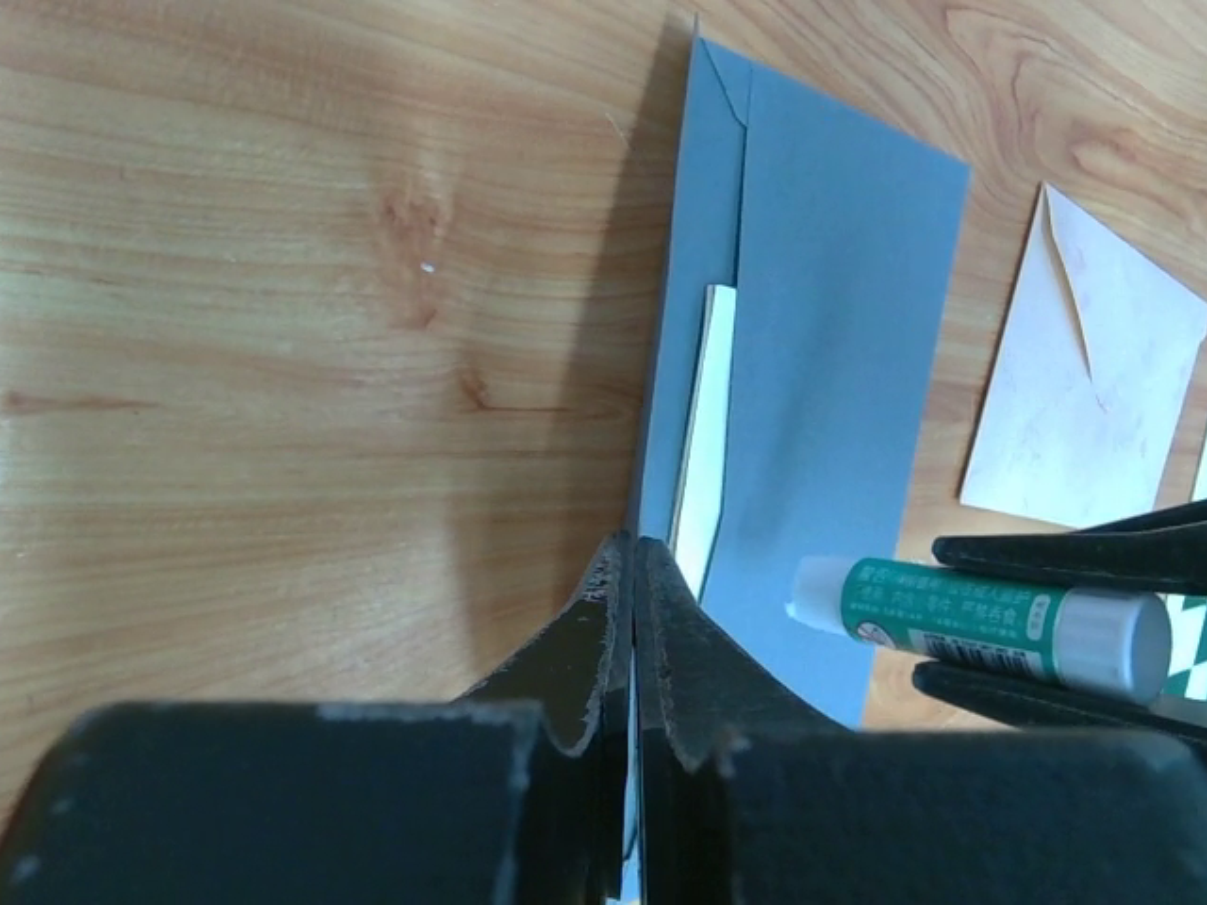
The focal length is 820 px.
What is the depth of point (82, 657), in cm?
13.7
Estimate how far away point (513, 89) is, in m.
0.161
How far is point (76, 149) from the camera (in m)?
0.123
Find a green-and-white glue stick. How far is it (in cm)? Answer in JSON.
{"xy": [1070, 636], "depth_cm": 14.1}
